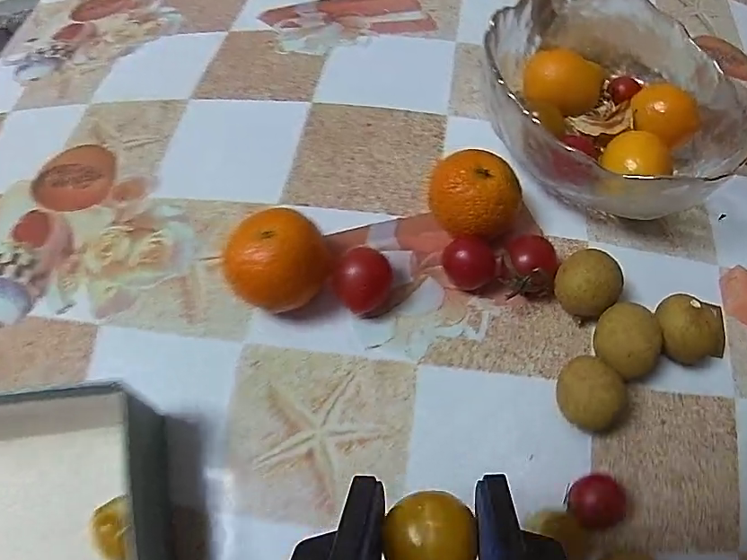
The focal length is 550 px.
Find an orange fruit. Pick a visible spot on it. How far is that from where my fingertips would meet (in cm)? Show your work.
Where the fingertips would meet: pixel (429, 493), depth ~ 13.1 cm
Orange fruit: pixel (277, 260), depth ~ 18.2 cm
Ahead = object depth - fingertip depth = 18.2 - 13.1 = 5.1 cm
Right of the fingertips ~ -5.2 cm
Down from the fingertips ~ -6.5 cm
Straight-line distance = sqrt(ahead**2 + right**2 + down**2) = sqrt(5.1**2 + (-5.2)**2 + (-6.5)**2) = 9.8 cm
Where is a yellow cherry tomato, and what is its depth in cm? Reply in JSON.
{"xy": [426, 544], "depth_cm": 9.9}
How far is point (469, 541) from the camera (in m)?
0.102
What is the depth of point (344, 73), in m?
0.257
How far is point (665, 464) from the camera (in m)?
0.194
